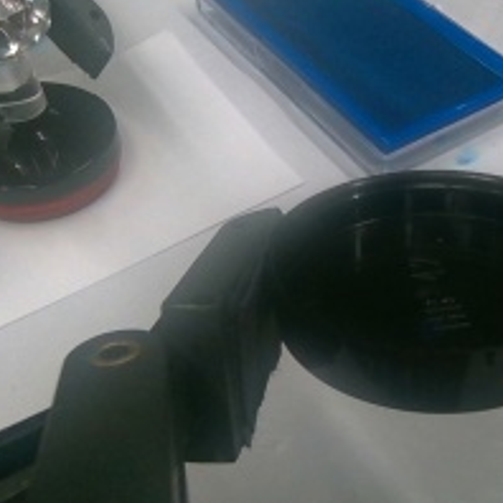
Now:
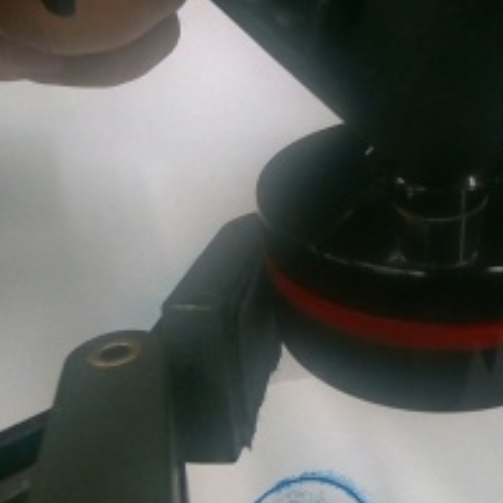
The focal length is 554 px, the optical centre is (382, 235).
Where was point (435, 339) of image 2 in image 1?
moved
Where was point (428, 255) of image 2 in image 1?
moved
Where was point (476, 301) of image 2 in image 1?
moved
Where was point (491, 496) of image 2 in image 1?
[200, 132]
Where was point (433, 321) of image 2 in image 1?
moved
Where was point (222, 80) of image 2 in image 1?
out of view
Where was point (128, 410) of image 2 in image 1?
on the gripper
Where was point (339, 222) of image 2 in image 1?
moved
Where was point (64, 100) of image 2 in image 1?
out of view
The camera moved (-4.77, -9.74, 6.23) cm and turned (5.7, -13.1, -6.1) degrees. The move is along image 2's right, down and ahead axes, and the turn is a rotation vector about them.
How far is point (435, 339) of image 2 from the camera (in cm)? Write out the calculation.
Match in image 1: it moved, so can't triangulate
Depth ≈ 7.0 cm
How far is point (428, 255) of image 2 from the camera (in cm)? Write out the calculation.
Match in image 1: it moved, so can't triangulate
Depth ≈ 6.7 cm
